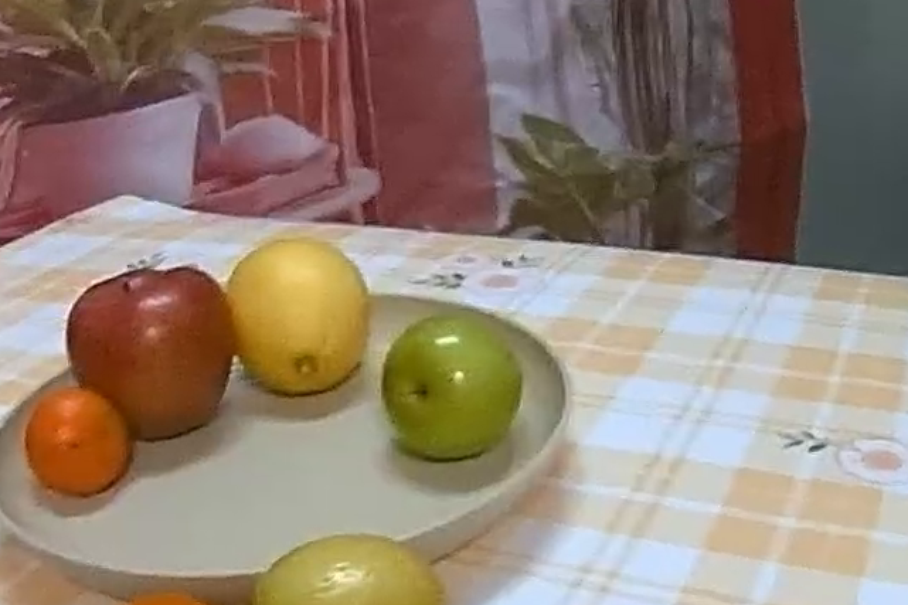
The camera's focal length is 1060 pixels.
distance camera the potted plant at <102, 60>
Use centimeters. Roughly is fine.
approximately 75 cm

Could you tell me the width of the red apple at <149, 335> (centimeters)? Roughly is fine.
approximately 6 cm

